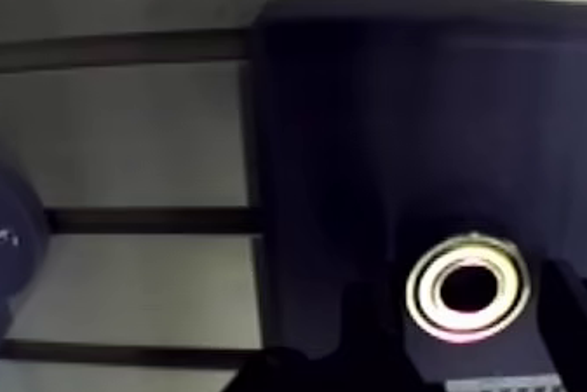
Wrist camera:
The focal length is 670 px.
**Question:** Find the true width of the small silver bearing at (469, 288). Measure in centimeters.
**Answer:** 3.4

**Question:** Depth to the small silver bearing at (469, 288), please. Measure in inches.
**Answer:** 7.1

